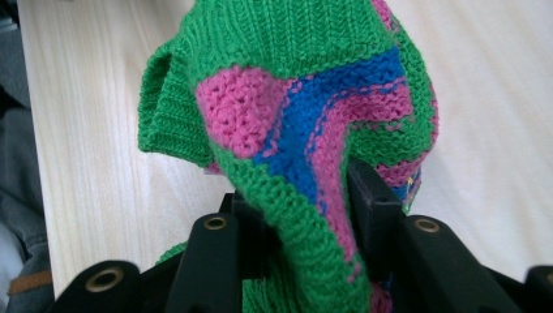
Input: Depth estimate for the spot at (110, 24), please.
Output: That's 20.0 centimeters.
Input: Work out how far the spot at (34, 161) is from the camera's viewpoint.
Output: Depth: 27.7 centimeters.
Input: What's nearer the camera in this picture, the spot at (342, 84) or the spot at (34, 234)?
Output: It looks like the spot at (342, 84) is nearer.
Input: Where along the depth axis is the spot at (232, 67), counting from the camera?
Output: That's 6.7 centimeters.
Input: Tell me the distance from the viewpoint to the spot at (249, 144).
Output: Roughly 6.7 centimeters from the viewpoint.
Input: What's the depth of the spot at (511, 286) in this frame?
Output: Roughly 6.3 centimeters from the viewpoint.
